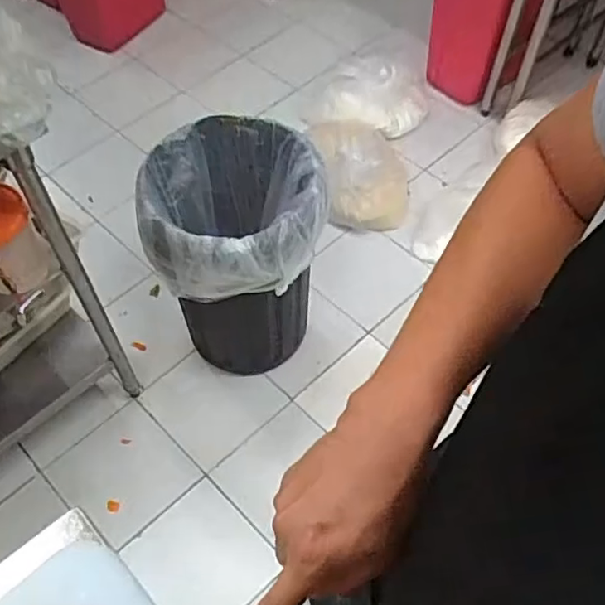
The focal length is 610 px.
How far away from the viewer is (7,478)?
4.708 ft

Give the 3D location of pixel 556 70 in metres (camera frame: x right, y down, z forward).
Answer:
(0.926, -0.832, 2.421)

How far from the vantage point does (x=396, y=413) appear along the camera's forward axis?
376 millimetres

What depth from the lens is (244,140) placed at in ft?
4.650

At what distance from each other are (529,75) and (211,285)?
1.654 metres

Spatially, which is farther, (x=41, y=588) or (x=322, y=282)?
(x=322, y=282)

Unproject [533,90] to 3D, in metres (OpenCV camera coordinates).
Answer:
(0.861, -0.774, 2.464)

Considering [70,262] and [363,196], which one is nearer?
[70,262]

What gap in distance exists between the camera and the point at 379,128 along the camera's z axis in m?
2.243

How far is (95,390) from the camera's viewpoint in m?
1.550

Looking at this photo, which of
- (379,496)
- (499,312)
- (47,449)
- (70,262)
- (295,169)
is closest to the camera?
(379,496)

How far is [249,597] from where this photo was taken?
1.362m

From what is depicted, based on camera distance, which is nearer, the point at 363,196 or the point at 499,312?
the point at 499,312

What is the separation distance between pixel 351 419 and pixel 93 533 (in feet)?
1.068

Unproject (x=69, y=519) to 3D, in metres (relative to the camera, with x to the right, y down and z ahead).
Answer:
(-0.231, 0.215, 0.566)

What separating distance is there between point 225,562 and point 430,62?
76.71 inches

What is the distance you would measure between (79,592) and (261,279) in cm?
84.4

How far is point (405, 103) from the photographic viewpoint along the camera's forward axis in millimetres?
2310

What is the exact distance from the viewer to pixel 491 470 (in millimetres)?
334

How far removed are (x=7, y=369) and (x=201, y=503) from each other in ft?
1.880

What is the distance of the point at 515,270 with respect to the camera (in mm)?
410

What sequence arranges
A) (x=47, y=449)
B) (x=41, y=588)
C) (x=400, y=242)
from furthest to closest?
(x=400, y=242) → (x=47, y=449) → (x=41, y=588)

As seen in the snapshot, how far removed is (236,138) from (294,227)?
0.308 meters
